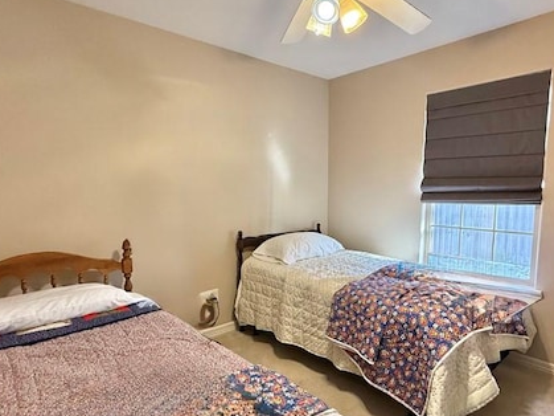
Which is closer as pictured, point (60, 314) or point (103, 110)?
point (60, 314)

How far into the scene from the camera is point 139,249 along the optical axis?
2818 mm

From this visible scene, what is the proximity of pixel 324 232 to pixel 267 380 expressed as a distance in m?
2.81

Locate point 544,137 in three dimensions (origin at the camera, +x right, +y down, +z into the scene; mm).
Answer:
(1892, -499, 2367)

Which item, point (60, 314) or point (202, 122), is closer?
point (60, 314)

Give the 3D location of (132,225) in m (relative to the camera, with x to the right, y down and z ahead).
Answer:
(-1.03, 0.14, 2.79)

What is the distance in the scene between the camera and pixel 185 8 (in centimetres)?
252

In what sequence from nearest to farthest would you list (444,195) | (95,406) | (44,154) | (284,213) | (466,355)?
(95,406)
(466,355)
(44,154)
(444,195)
(284,213)

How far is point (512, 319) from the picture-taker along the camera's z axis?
196 cm

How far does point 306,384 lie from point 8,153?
91.3 inches

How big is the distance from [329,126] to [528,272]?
2392 millimetres

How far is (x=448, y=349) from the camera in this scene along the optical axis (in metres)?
1.64

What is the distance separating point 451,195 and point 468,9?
133cm

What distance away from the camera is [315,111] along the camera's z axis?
152 inches

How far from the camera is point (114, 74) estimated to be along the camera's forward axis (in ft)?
8.83

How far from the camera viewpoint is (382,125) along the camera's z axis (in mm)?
3438

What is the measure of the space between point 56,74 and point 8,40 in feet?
0.86

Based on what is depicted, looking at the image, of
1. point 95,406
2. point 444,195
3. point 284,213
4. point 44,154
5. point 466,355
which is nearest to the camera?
point 95,406

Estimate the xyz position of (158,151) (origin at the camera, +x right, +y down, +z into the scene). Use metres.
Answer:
(-0.87, -0.41, 2.87)

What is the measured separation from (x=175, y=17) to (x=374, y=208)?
7.54 ft

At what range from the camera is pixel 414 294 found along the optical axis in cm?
206

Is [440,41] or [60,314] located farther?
[440,41]

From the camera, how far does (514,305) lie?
6.71 feet
